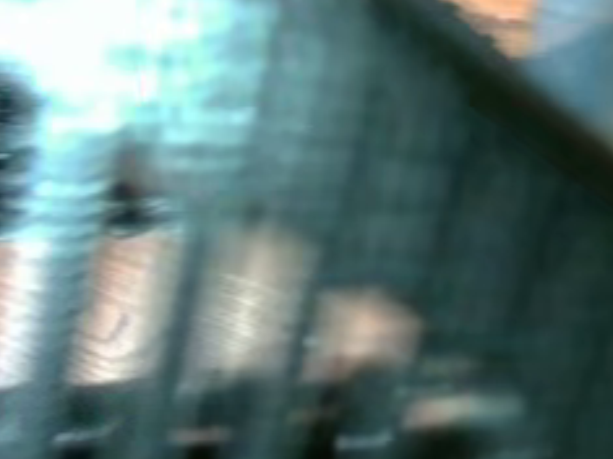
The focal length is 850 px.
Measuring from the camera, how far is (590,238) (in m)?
0.033

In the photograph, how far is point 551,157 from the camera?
0.107ft

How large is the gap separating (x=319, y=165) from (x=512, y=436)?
0.014m

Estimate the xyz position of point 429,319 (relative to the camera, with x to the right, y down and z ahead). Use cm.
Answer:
(0.5, 0.4, 3.4)

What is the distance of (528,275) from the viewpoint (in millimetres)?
34

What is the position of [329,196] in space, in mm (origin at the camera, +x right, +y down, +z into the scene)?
(1, -1, 32)

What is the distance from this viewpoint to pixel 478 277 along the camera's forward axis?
33 mm

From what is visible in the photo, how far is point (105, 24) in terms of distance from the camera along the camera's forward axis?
29 millimetres

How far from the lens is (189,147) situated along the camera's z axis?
1.22 inches

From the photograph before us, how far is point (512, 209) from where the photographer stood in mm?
33

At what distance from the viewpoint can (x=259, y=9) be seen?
0.096 ft

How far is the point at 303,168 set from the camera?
3.1cm

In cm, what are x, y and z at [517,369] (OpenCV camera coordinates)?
(0.9, 0.6, 3.5)

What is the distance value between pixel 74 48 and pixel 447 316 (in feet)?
0.055
